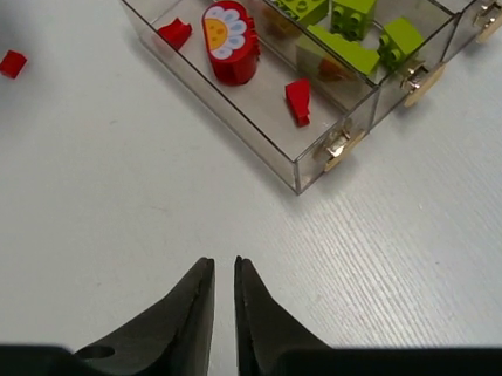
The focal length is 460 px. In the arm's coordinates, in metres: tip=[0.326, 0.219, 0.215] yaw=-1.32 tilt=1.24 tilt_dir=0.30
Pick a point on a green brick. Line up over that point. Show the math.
Green brick: pixel (304, 1)
Where the gripper would land: (271, 334)
Offset right in the image: about 0.035 m
Offset up in the image: about 0.269 m
Image right, in the arm's axes = (cos(yaw), sin(yaw)) = (cos(-1.32), sin(-1.32)) = (0.248, -0.969)
Image up, in the arm's axes = (-sin(yaw), cos(yaw)) = (0.969, 0.248)
Move = offset right * image right + offset up * image up = 0.035 * (0.248, -0.969) + 0.269 * (0.969, 0.248) = (0.269, 0.033) m
Goal = tip + move = (0.326, 0.219) + (0.269, 0.033) = (0.595, 0.252) m
Distance to move = sqrt(0.269^2 + 0.033^2) = 0.271 m
Lined up to begin with (within 0.02 m)? 0.271 >= 0.02, so no
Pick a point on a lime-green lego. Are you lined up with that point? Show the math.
Lime-green lego: pixel (353, 6)
Where the gripper would land: (271, 334)
Offset right in the image: about 0.073 m
Offset up in the image: about 0.251 m
Image right, in the arm's axes = (cos(yaw), sin(yaw)) = (cos(-1.32), sin(-1.32)) = (0.248, -0.969)
Image up, in the arm's axes = (-sin(yaw), cos(yaw)) = (0.969, 0.248)
Move = offset right * image right + offset up * image up = 0.073 * (0.248, -0.969) + 0.251 * (0.969, 0.248) = (0.261, -0.008) m
Goal = tip + move = (0.326, 0.219) + (0.261, -0.008) = (0.587, 0.211) m
Distance to move = sqrt(0.261^2 + (-0.008)^2) = 0.261 m
Lined up (within 0.02 m)? 0.261 >= 0.02, so no
